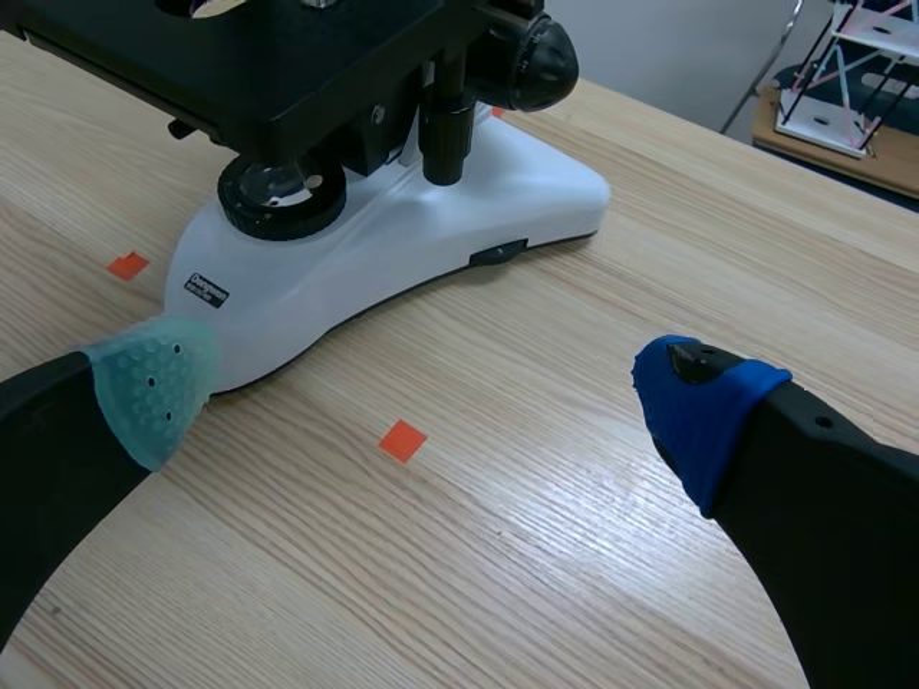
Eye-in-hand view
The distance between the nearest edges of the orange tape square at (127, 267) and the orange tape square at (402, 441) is 7.7 inches.
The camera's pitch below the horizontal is 57°.
